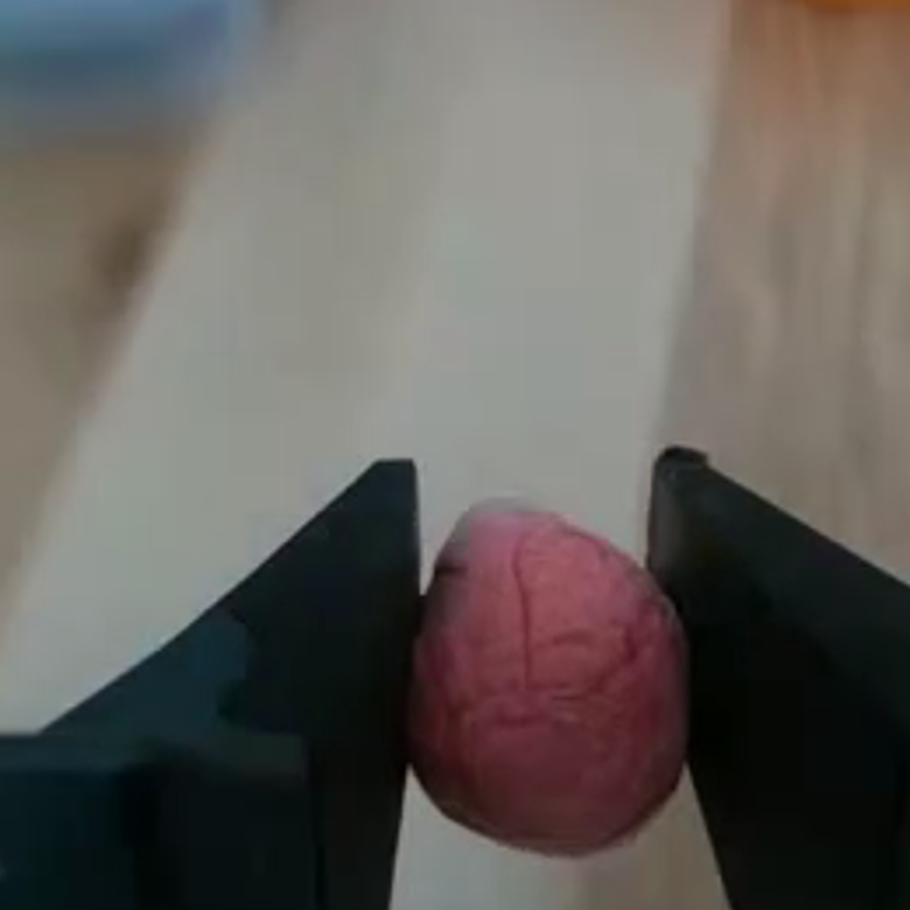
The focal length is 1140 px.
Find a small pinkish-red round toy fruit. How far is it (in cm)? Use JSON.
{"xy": [544, 687], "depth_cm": 8.5}
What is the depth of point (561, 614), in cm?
8.7
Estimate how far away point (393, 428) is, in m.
0.17
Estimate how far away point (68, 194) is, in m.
0.21
